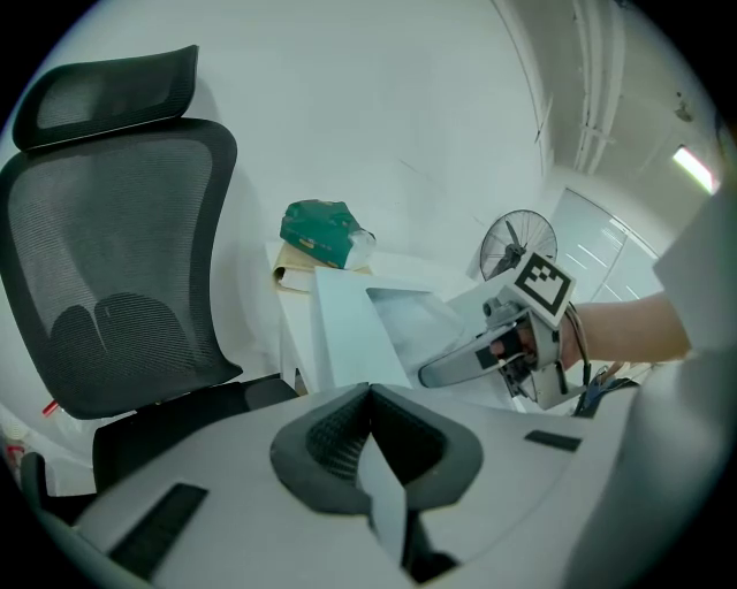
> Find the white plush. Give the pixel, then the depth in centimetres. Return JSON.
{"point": null, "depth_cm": null}
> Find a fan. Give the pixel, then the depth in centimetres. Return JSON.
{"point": [522, 239], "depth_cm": 126}
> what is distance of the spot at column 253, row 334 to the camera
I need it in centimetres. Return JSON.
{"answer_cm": 56}
